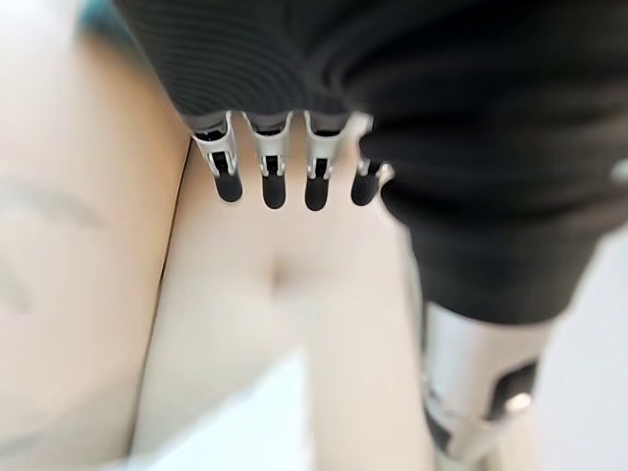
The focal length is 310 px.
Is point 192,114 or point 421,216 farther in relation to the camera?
point 192,114

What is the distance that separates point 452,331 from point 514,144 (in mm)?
42

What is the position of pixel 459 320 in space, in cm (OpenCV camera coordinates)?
(3.0, 1.4, 6.6)

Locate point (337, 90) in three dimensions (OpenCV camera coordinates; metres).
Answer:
(0.004, -0.036, 0.067)

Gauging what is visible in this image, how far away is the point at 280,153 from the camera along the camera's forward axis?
20.8cm

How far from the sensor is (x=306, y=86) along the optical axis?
7.3cm

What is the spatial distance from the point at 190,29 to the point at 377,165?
14.2 centimetres

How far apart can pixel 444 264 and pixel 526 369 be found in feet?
0.115

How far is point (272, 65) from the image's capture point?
0.066 m

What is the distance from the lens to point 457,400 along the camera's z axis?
75 millimetres

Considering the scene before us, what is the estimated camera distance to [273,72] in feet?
0.226

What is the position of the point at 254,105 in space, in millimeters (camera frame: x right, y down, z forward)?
(-18, -40, 83)

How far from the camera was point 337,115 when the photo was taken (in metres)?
0.085

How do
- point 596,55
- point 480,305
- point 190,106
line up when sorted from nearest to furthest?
point 596,55 → point 480,305 → point 190,106

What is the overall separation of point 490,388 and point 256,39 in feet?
0.297

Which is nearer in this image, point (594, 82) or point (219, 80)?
point (594, 82)

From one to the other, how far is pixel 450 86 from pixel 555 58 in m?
0.013

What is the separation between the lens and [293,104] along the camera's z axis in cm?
8.1

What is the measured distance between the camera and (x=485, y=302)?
0.198 ft

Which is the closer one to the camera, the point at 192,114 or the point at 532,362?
the point at 532,362

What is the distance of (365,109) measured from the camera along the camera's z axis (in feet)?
0.210

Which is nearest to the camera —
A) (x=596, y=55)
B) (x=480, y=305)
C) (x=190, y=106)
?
(x=596, y=55)

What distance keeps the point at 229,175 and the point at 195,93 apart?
0.133 m
